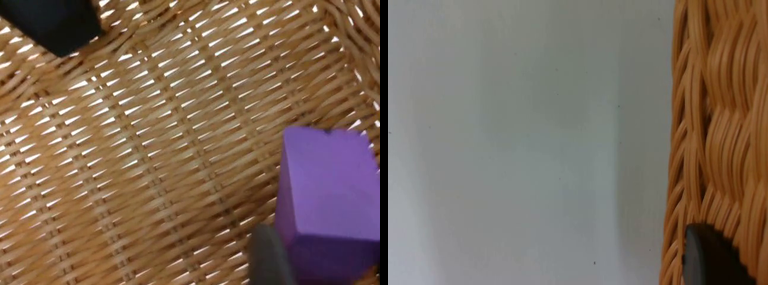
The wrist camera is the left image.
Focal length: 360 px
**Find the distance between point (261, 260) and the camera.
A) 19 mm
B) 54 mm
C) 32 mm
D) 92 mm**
D)

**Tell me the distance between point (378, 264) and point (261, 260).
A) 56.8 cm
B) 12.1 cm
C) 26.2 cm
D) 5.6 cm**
D)

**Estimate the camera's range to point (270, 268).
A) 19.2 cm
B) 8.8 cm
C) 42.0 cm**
B)

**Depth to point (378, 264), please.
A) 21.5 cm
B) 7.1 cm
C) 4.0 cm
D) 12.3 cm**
D)

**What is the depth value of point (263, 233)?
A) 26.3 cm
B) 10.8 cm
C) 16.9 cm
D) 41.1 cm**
B)

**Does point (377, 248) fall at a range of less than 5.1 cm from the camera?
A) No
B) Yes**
A)

